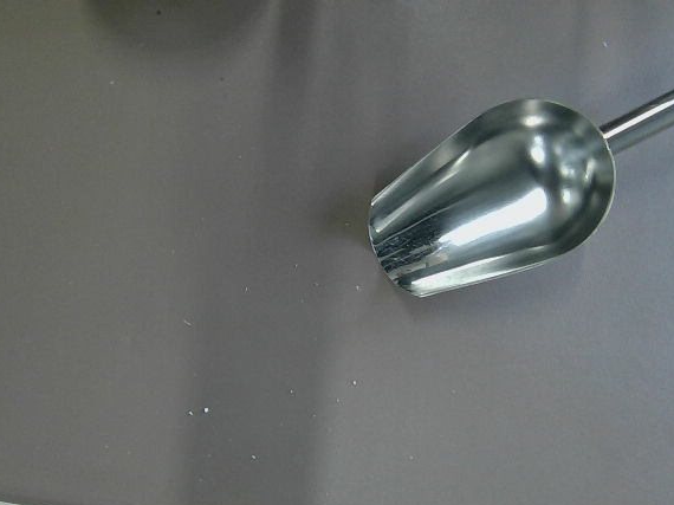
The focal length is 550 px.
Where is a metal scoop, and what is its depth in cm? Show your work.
Pixel: (514, 189)
Edge pixels: (520, 101), (587, 235)
Size in pixels = sqrt((587 - 520)^2 + (235 - 101)^2) = 150 px
Physical size: about 8.7 cm
Distance from the camera = focal length * physical size / size in pixels = 550 * 8.7 / 150 = 31.9 cm
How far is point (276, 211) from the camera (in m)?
0.368
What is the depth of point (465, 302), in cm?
35.8
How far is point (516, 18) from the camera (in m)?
0.359
